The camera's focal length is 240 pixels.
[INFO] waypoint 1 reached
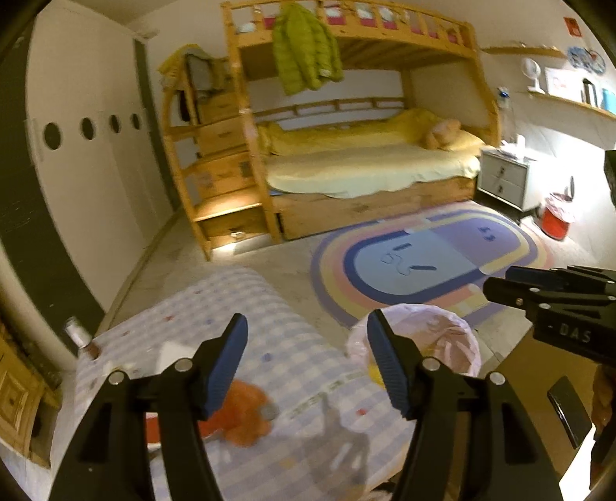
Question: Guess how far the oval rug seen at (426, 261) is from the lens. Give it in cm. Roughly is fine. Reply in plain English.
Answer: 107 cm from the camera.

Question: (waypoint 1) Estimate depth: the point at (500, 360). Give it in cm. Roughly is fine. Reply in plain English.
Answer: Maybe 55 cm.

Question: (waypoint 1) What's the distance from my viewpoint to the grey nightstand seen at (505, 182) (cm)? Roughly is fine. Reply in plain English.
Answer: About 119 cm.

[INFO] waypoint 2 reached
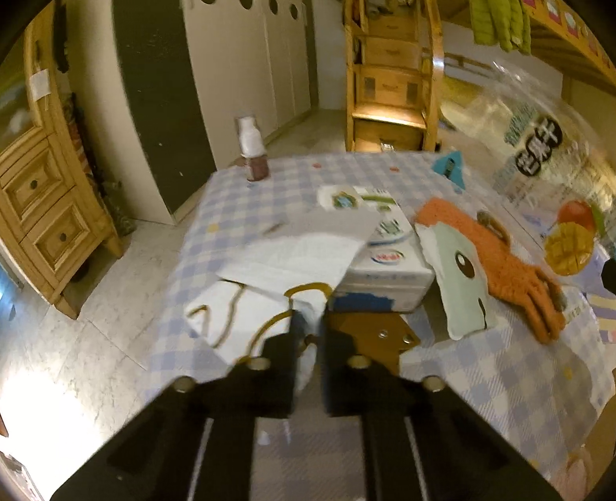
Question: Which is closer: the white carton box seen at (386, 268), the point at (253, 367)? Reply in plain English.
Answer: Should be the point at (253, 367).

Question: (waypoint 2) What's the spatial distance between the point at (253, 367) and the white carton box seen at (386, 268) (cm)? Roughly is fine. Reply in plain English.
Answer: I'd say 9 cm.

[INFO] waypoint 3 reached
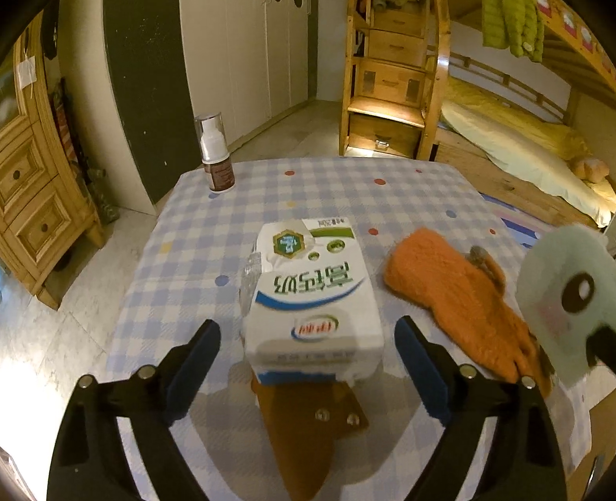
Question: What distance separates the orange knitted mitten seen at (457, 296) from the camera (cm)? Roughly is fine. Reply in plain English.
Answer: Somewhere near 16 cm.

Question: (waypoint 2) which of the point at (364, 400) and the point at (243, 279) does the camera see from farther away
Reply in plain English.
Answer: The point at (243, 279).

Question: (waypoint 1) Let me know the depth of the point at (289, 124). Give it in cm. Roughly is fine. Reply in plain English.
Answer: Estimated at 236 cm.

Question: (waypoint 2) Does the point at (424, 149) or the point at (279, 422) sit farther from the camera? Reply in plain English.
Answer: I think the point at (424, 149).

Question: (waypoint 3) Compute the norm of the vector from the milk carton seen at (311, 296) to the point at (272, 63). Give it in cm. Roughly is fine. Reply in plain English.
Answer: approx 182 cm

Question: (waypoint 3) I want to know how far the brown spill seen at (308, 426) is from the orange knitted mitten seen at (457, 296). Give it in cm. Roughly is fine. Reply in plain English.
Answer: approx 14 cm

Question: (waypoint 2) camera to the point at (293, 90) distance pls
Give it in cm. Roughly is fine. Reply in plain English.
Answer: The point at (293, 90) sits about 176 cm away.

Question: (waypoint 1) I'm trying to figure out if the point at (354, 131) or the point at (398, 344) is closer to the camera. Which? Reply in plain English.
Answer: The point at (398, 344), by the look of it.

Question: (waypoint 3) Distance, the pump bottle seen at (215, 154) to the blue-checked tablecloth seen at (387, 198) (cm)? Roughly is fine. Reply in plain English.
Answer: Straight line: 20 cm.

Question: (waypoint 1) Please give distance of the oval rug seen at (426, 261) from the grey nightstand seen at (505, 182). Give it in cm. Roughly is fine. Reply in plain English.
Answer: 93 cm or so.

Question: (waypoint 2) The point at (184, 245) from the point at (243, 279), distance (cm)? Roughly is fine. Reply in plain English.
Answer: Close to 13 cm.

